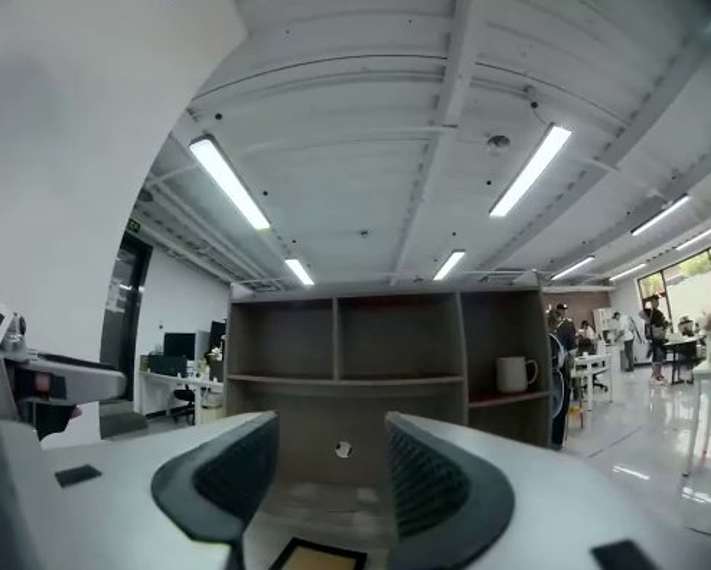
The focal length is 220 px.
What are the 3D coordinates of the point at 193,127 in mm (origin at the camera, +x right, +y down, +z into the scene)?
(-1269, -1344, 1311)

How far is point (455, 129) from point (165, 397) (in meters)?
4.687

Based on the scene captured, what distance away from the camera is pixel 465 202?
259.8cm

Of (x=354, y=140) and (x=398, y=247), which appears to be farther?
(x=398, y=247)

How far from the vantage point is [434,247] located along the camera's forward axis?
147.12 inches

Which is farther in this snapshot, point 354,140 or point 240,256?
point 240,256

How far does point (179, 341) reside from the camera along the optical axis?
2.192 metres

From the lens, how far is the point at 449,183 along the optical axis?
2.304 meters

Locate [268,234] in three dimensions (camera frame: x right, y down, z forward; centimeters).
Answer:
(-123.5, -75.1, 297.4)

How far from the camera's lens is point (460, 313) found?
51.1 cm

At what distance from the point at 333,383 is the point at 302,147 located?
2038 mm

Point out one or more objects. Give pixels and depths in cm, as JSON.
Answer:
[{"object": "white mug", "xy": [515, 371], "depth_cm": 48.5}]

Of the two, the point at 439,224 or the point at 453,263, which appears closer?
the point at 439,224

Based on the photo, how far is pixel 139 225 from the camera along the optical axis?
1820 mm

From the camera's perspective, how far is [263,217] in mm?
2033

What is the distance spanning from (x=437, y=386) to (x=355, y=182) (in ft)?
7.325

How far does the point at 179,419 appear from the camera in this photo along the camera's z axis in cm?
230.2

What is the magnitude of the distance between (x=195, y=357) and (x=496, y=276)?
5664 millimetres
